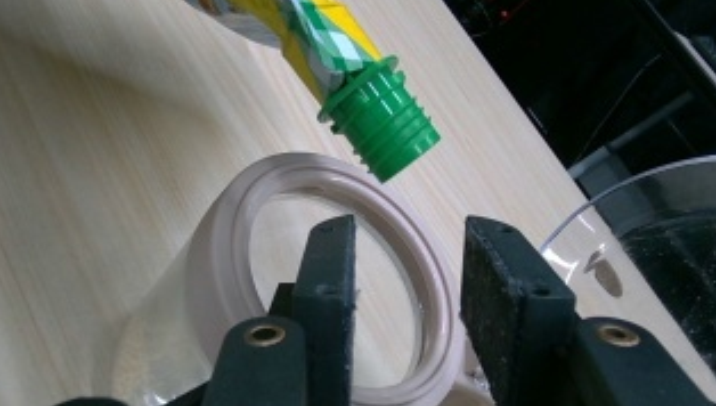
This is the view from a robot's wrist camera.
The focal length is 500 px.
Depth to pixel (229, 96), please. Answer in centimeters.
roughly 28.3cm
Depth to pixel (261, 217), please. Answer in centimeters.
roughly 14.6cm
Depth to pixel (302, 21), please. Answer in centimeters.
roughly 12.0cm
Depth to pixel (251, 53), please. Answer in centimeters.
roughly 31.8cm
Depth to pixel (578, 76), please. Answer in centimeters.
roughly 183.8cm
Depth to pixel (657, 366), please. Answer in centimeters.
roughly 6.2cm
